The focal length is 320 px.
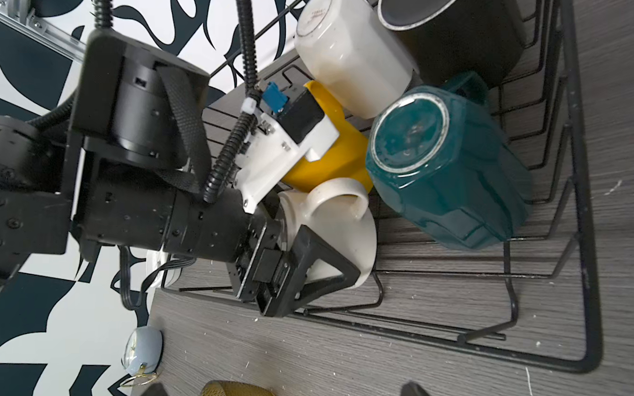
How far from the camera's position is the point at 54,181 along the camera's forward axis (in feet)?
0.59

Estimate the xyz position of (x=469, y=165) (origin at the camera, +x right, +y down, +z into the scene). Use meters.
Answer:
(0.081, -0.016, 0.182)

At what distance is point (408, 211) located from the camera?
209mm

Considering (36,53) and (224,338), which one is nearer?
(224,338)

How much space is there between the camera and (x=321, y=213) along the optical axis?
0.26 m

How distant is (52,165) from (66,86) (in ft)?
2.26

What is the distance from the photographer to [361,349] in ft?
1.05

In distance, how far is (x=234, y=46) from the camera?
25.88 inches

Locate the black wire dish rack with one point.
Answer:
(586, 245)

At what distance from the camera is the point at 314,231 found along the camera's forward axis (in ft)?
0.76

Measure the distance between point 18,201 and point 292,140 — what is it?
0.17m

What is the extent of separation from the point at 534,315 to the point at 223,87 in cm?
74.7

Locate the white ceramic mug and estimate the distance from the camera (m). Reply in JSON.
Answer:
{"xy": [346, 226], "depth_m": 0.271}

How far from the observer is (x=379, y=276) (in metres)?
0.33

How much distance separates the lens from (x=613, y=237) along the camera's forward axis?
22.9 centimetres

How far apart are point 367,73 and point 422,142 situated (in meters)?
0.15

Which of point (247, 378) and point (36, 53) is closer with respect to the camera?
point (247, 378)

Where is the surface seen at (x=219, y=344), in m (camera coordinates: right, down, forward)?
(-0.157, 0.220, 0.479)

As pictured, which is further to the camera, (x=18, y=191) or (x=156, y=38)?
(x=156, y=38)
